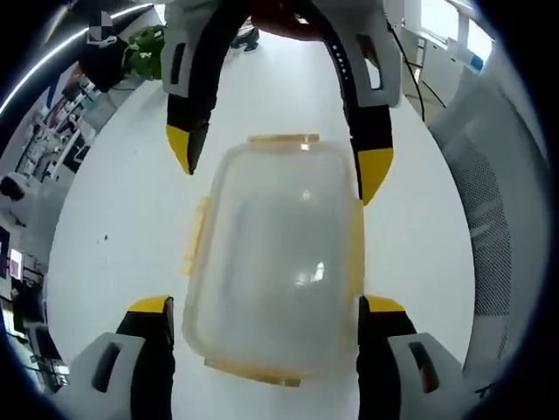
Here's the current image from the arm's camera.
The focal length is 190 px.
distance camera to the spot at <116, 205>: 27.7 cm
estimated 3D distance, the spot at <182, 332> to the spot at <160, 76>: 70.9 cm
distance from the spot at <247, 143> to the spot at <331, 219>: 16.2 cm
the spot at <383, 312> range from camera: 7.2 cm
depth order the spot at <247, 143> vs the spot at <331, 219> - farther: the spot at <247, 143>
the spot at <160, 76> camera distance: 41.1 cm
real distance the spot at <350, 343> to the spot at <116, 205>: 44.4 cm
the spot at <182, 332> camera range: 16.2 cm
